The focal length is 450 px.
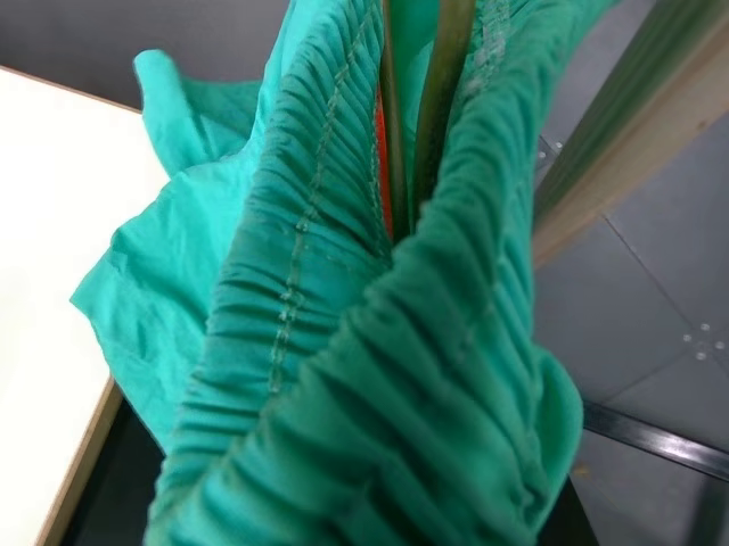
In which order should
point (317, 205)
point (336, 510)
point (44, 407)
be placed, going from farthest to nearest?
point (44, 407)
point (317, 205)
point (336, 510)

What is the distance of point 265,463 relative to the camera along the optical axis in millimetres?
62

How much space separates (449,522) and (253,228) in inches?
2.17

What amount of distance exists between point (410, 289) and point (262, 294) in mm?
26

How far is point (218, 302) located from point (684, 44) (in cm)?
9.5

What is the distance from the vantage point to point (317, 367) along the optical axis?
0.065m

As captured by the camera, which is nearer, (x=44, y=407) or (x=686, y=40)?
(x=686, y=40)

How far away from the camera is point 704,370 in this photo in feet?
2.878

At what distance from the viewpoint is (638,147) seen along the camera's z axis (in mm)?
108

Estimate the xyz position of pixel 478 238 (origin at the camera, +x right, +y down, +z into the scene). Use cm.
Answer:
(1.8, -0.5, 6.9)

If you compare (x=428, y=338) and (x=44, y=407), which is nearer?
(x=428, y=338)

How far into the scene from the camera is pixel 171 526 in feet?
0.220

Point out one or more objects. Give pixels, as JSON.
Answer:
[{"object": "hanger", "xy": [439, 91]}]

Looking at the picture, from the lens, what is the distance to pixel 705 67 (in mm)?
85

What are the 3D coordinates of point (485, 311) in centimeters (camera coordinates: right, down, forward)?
(1.9, 0.6, 6.8)

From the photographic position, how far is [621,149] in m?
0.107

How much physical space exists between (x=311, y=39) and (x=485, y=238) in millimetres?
59

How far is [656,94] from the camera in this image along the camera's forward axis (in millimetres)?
89
